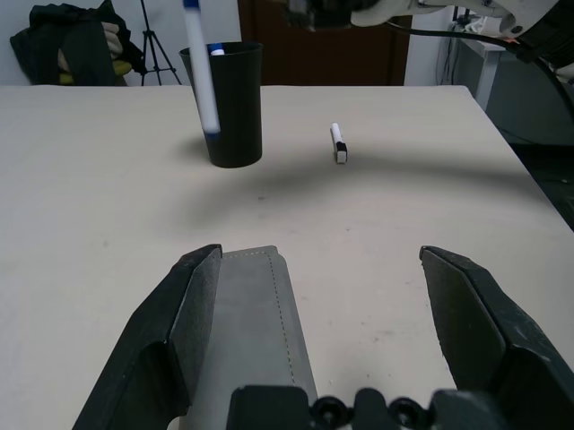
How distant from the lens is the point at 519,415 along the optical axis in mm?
70

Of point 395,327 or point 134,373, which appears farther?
point 395,327

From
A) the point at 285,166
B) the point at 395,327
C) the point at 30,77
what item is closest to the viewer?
the point at 395,327

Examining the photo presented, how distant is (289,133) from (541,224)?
296mm

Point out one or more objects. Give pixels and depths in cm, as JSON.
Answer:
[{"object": "black cup", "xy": [224, 103], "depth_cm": 33.7}]

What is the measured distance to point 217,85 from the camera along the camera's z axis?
0.33 meters

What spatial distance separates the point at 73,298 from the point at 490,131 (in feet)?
1.51

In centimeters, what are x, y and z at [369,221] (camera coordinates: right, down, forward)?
(6.7, 0.2, 28.5)

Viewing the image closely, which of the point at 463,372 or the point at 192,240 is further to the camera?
the point at 192,240

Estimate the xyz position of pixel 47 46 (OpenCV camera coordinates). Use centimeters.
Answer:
(-96.2, -70.0, 140.0)

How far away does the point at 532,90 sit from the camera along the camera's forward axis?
1690mm

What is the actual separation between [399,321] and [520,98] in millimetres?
1983

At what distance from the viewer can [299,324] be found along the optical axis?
0.18m

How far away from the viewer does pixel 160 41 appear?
2.15 metres

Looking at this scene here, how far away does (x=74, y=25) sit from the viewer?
4.646 feet

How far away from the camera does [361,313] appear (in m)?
0.21

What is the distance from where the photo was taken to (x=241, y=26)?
1.88m

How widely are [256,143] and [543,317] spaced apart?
0.29m
